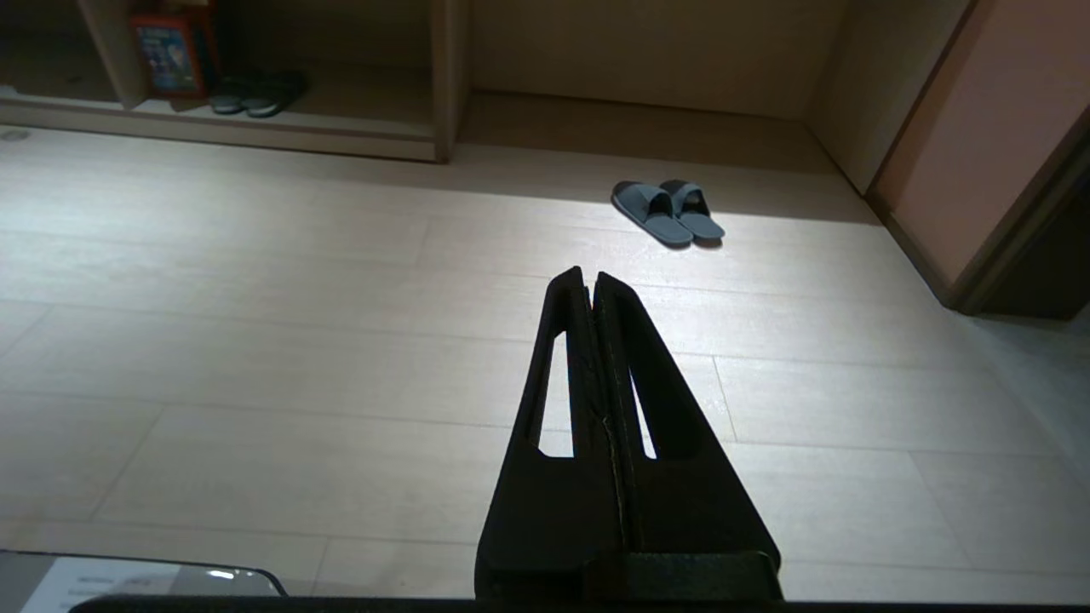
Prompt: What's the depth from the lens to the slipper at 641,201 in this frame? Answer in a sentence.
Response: The distance between the lens and the slipper at 641,201 is 1.360 m.

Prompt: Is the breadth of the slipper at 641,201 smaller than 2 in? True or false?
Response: false

